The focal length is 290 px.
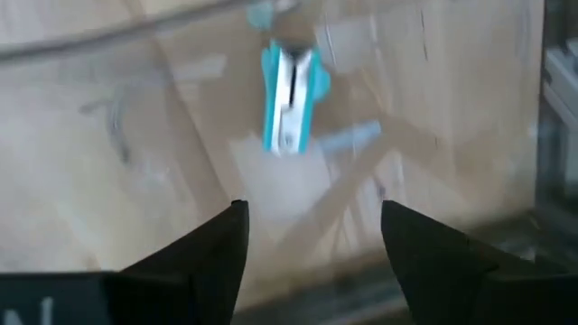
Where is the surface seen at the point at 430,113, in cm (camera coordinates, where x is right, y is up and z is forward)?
(8.2, 3.1, 17.1)

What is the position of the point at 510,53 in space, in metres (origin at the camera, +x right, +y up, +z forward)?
(0.125, 0.064, 0.164)

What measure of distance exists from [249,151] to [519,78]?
164 mm

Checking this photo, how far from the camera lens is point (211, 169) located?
0.541 feet

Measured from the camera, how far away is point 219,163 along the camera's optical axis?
6.47 inches

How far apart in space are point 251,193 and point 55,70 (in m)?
0.114

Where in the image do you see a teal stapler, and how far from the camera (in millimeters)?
(291, 86), 133 millimeters

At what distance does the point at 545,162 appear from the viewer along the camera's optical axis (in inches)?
7.38

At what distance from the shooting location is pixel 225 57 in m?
0.146

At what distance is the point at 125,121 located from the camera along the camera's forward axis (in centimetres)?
15.0

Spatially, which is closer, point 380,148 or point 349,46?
point 349,46

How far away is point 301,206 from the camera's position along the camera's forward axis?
0.182 meters

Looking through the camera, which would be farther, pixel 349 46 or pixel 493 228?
pixel 493 228

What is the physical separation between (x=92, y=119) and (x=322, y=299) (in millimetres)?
177

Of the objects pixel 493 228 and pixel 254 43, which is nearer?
pixel 254 43

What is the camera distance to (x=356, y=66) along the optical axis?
0.155 m

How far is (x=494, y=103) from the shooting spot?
0.174 metres

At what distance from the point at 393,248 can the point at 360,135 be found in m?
0.086
